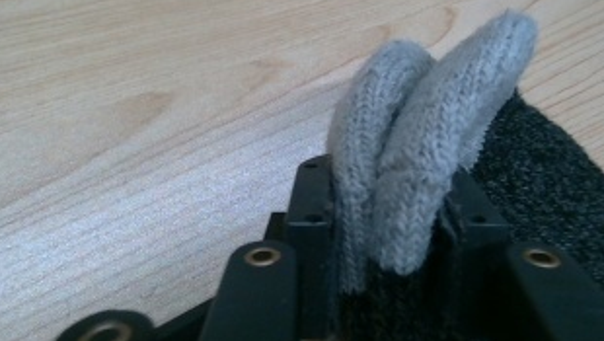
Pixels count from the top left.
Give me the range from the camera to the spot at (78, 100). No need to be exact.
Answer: The depth is 15 cm.
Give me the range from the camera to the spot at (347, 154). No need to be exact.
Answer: The depth is 9 cm.
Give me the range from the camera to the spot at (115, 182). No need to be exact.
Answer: The depth is 14 cm.
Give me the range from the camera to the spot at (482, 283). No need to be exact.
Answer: The depth is 8 cm.
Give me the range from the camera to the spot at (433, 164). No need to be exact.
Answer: The depth is 8 cm.
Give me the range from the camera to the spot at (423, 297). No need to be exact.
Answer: The depth is 9 cm.
